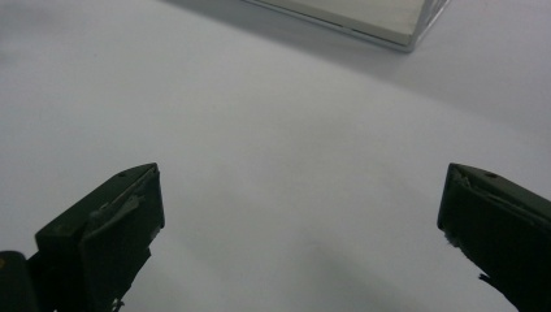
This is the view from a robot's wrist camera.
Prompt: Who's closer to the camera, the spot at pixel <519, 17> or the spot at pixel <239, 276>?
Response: the spot at pixel <239, 276>

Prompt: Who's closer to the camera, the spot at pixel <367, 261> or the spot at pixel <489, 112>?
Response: the spot at pixel <367, 261>

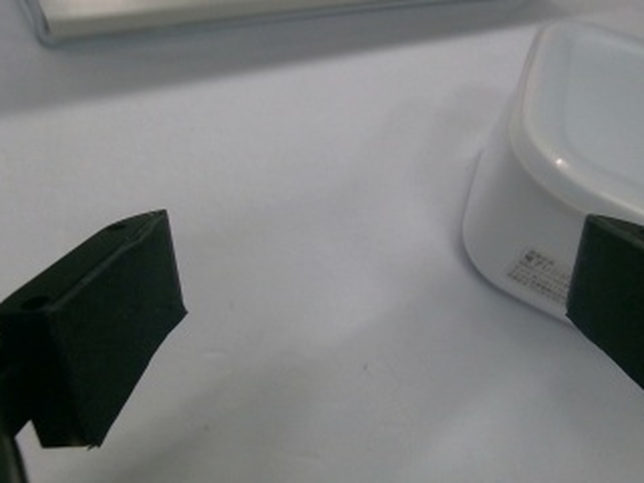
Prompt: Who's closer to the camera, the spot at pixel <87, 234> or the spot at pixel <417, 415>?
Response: the spot at pixel <417, 415>

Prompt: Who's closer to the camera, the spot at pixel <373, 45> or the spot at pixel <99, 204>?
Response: the spot at pixel <99, 204>

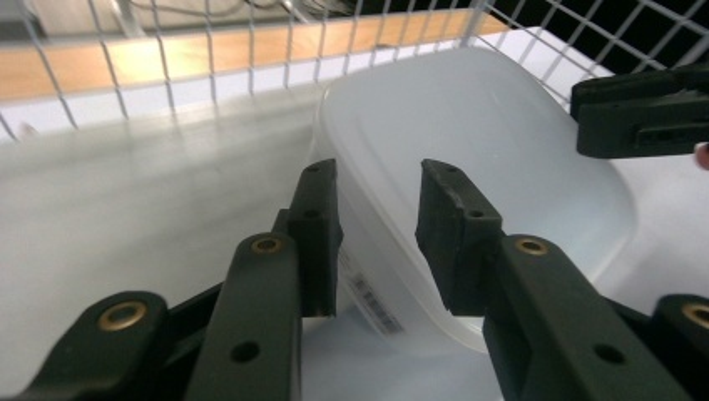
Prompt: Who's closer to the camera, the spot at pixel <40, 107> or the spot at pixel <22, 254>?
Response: the spot at pixel <22, 254>

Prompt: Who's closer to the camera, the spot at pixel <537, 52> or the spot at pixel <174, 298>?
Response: the spot at pixel <174, 298>

